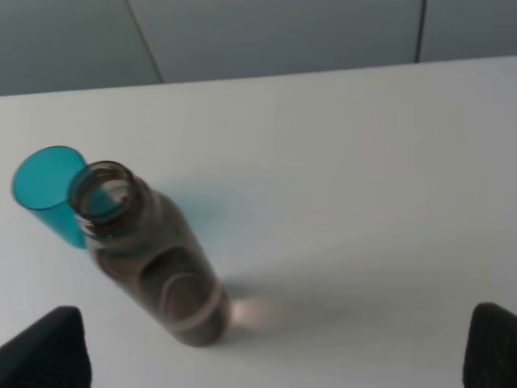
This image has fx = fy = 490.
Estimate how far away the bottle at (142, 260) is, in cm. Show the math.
Real size ≈ 6.0 cm
Opposite edges: (120, 286), (183, 217)
Size in the image = sqrt((183 - 120)^2 + (286 - 217)^2) = 93 px
Depth = focal length * real size / size in the image = 490 * 6.0 / 93 = 31.6 cm
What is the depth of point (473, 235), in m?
0.47
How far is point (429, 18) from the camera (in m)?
0.65
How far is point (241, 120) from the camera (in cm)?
58.9
